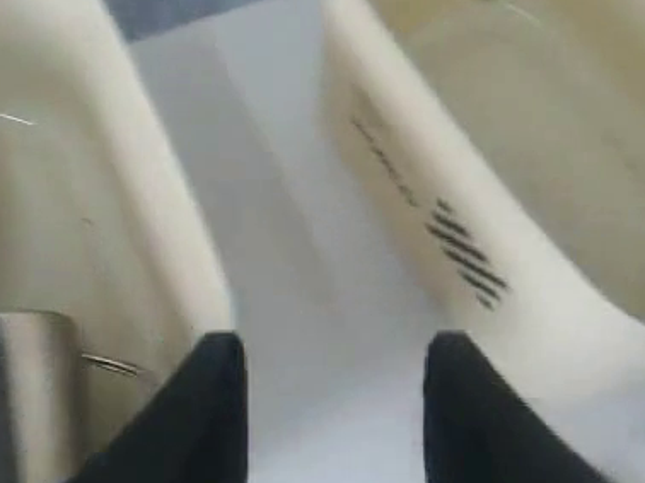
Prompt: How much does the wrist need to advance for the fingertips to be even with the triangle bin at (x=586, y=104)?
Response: 14.2 inches.

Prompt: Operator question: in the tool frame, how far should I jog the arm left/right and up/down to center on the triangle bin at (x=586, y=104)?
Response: 5.8 inches to the right; 2.4 inches down.

